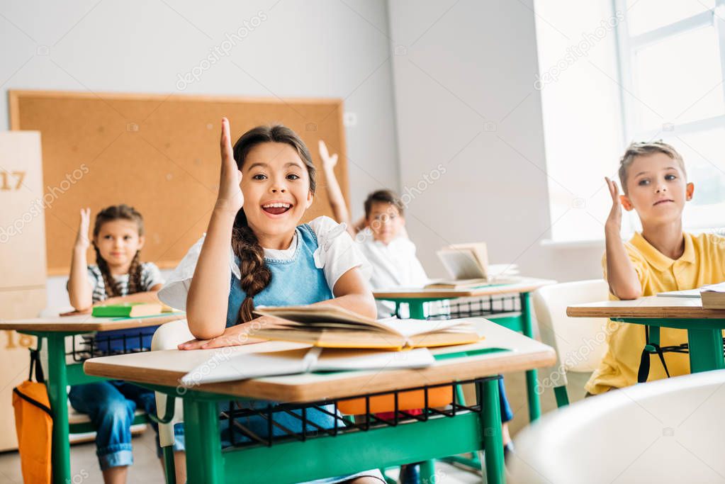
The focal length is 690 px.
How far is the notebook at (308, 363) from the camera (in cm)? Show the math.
Edges: (186, 374), (433, 355)
Physical size ≈ 30.5 cm
Size in the image = √((433 − 186)² + (374 − 355)²) = 248 px
Distance from the camera = focal length × physical size ÷ size in the image = 690 × 30.5 ÷ 248 = 84.9 cm
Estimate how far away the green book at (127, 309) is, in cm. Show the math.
Edges: (91, 312), (163, 309)
Physical size ≈ 24.2 cm
Size in the image = √((163 − 91)² + (312 − 309)²) = 72 px
Distance from the camera = focal length × physical size ÷ size in the image = 690 × 24.2 ÷ 72 = 231.9 cm
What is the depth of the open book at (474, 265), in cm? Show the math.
Edges: (429, 284), (508, 276)
Physical size ≈ 32.7 cm
Size in the image = √((508 − 429)² + (284 − 276)²) = 79 px
Distance from the camera = focal length × physical size ÷ size in the image = 690 × 32.7 ÷ 79 = 285.6 cm
